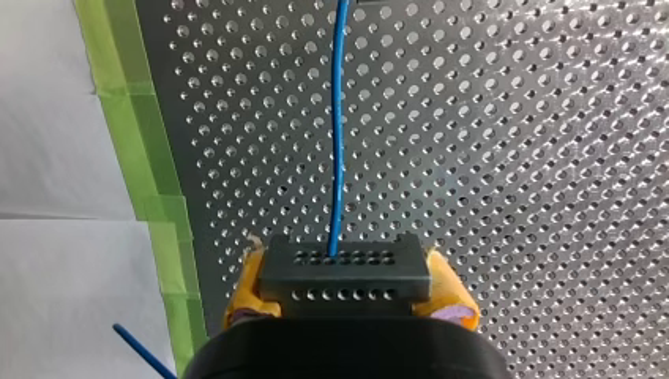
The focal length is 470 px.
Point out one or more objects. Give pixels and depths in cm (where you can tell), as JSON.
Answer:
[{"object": "blue cable", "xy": [338, 142]}, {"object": "perforated metal table", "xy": [513, 158], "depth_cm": 40.2}, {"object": "short blue stub", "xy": [139, 346]}, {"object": "connector", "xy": [344, 267]}, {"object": "white sheet", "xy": [63, 277], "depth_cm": 49.5}]

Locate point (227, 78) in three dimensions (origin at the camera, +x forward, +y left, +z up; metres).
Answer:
(0.391, 0.089, 0.102)

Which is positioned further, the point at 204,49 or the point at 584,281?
the point at 584,281

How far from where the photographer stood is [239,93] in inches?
15.57

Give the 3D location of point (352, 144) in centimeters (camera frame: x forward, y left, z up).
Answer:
(40.6, -1.4, 5.0)

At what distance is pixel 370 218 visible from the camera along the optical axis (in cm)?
43.4

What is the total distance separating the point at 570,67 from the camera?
14.47 inches

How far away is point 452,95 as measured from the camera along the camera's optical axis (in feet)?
1.256

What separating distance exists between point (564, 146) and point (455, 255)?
0.434 ft

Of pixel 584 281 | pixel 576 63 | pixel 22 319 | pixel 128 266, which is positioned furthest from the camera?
pixel 22 319

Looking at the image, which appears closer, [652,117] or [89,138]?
[652,117]

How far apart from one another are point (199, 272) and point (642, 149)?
41.2cm

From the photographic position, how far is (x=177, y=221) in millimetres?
450

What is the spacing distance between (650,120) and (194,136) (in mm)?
375

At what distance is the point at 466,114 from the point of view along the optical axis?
0.390 metres

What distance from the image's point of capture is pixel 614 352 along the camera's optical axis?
1.565 feet

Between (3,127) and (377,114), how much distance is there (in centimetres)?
33.4

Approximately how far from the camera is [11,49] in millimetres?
396
